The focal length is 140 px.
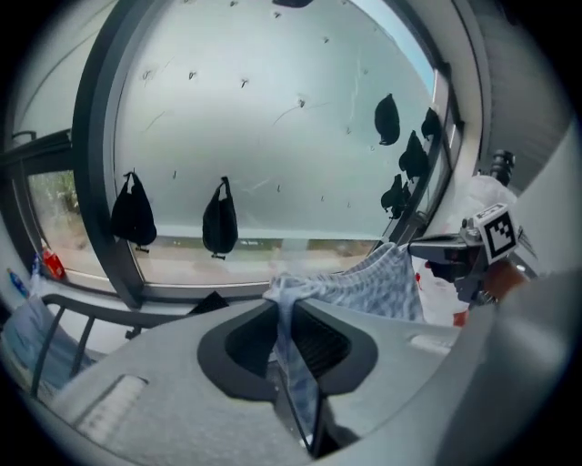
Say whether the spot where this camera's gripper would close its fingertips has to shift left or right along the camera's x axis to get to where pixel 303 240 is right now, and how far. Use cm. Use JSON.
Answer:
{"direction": "right", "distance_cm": 7.0}

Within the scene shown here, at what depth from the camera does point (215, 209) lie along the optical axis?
1.305ft

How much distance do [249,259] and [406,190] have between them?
1.17m

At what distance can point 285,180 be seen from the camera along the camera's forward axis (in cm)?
48.5

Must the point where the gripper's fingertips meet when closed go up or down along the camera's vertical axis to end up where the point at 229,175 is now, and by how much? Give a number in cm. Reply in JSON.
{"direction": "up", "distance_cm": 23.4}

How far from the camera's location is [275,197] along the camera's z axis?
507mm

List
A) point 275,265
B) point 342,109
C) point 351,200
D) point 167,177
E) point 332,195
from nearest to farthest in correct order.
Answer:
point 167,177, point 342,109, point 332,195, point 351,200, point 275,265

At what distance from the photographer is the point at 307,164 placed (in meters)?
0.48

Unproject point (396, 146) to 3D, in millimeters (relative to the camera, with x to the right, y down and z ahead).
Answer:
(605, -474, 579)

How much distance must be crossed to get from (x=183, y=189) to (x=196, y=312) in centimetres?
53.9

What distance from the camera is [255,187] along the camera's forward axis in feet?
1.51

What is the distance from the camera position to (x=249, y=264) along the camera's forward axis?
0.74 m

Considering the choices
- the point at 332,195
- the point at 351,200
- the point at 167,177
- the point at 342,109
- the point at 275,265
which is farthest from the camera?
the point at 275,265

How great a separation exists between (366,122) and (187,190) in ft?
2.44

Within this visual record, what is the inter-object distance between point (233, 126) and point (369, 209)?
81.4 centimetres

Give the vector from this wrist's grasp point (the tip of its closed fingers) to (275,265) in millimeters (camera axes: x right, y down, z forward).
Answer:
(-85, 151, 702)

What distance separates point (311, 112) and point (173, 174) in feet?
1.60

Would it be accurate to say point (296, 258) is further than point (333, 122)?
Yes

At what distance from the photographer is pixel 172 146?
287mm

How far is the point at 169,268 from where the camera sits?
0.48m

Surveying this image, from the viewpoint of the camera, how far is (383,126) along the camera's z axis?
0.48 meters

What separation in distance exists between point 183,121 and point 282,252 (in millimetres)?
714

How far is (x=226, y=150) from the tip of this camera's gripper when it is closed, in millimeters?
433

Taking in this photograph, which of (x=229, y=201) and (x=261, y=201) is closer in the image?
(x=229, y=201)

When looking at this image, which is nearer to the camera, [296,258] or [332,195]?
[332,195]

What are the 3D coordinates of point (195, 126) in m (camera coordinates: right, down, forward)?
(-0.259, -0.298, 0.287)

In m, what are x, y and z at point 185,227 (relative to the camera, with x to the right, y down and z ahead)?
(-0.368, -0.016, 0.426)
